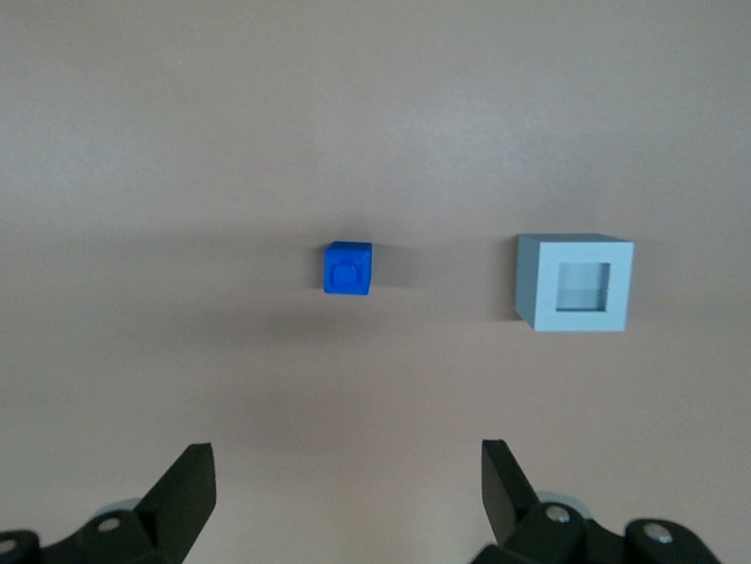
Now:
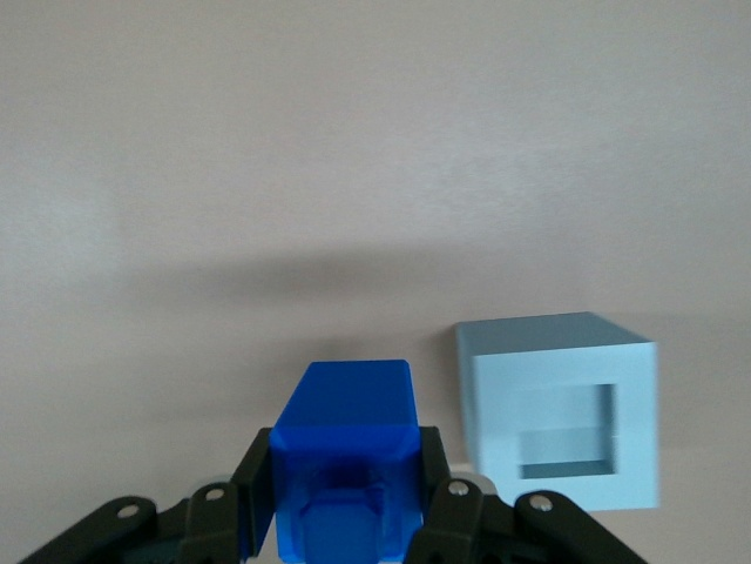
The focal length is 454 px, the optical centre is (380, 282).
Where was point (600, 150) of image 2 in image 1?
[615, 137]
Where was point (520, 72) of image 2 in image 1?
[574, 84]
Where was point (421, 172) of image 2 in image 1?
[509, 140]
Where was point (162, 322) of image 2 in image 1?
[338, 219]
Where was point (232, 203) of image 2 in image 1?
[391, 148]
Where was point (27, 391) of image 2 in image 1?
[245, 257]
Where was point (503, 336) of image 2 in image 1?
[551, 238]
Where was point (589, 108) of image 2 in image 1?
[612, 110]
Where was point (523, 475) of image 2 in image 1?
[556, 309]
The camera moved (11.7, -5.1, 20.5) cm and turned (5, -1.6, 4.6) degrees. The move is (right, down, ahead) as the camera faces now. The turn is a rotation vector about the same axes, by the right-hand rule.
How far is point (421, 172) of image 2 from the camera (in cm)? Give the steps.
Same point in image 1: (509, 140)
Lens distortion: small
Without the rotation = (509, 140) rotated by (-5, 1.6, -4.6) degrees = (509, 171)
Parallax in x = 509 - 421 = 88 px
Pixels from centre = 509 - 380 = 129 px
Depth = (focal length * move right - pixels from centre * move ahead) / parallax = (454 * 11.7 - 129 * 20.5) / 88 = (5311.8 - 2644.5) / 88 = 2667.3 / 88 = 30.3 cm
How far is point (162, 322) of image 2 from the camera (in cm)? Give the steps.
Same point in image 1: (338, 219)
Lens distortion: small
Without the rotation = (338, 219) rotated by (-5, 1.6, -4.6) degrees = (348, 262)
Parallax in x = 348 - 162 = 186 px
Pixels from centre = 348 - 380 = -32 px
Depth = (focal length * move right - pixels from centre * move ahead) / parallax = (454 * 11.7 - (-32) * 20.5) / 186 = (5311.8 - (-656)) / 186 = 5967.8 / 186 = 32.1 cm
